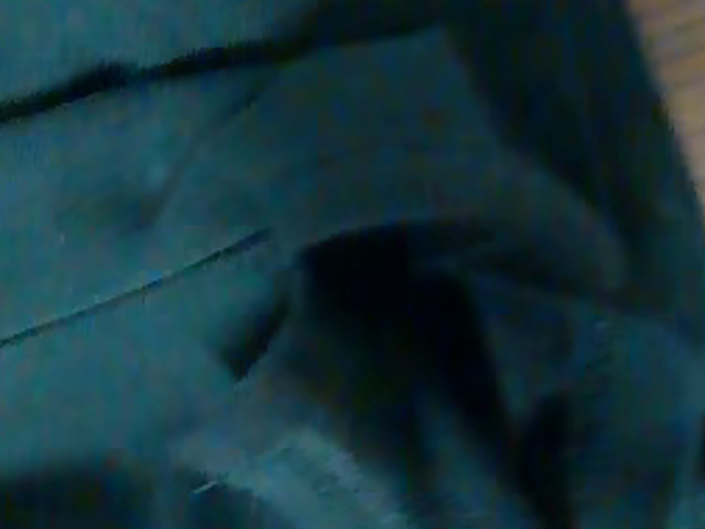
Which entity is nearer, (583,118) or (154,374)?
(583,118)

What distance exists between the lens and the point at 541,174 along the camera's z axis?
0.132 m

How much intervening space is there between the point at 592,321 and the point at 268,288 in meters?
0.050

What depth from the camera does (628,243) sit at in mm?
132

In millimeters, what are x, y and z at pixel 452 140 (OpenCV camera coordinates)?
(15, -18, 133)

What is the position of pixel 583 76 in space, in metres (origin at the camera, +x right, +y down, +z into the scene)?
(0.034, -0.027, 0.129)

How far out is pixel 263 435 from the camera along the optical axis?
0.146 m

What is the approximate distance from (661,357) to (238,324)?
6.6cm

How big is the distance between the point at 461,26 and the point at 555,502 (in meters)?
0.075

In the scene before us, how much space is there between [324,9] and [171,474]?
80mm

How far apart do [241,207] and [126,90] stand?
24 mm

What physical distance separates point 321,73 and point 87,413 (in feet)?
0.226

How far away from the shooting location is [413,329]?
0.463ft

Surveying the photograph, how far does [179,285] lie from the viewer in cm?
14.7

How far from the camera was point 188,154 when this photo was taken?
0.468 ft

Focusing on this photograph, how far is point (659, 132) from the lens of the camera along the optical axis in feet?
0.423

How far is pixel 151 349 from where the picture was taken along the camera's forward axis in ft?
0.497

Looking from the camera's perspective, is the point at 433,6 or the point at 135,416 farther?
the point at 135,416

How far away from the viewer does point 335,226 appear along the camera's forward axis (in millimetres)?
139

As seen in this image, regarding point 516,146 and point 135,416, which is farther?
point 135,416

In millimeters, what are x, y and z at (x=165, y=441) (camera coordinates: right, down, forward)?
(-30, 29, 156)
